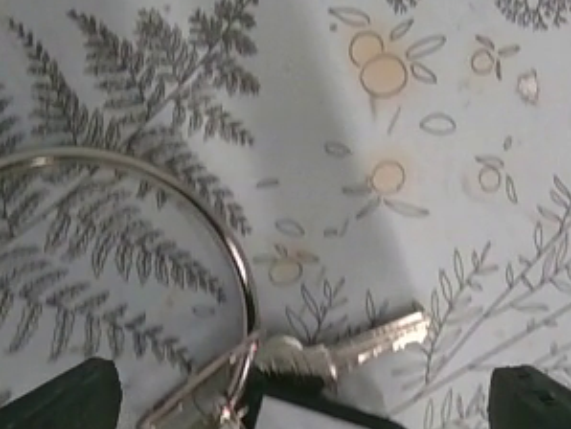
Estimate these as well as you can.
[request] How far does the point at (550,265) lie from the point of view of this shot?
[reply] 193 mm.
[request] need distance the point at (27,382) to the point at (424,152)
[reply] 111 mm.
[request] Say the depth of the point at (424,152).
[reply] 183 mm.
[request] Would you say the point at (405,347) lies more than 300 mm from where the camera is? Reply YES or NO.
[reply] NO.
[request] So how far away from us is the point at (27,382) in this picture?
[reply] 180 mm.
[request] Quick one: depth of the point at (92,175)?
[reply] 174 mm.
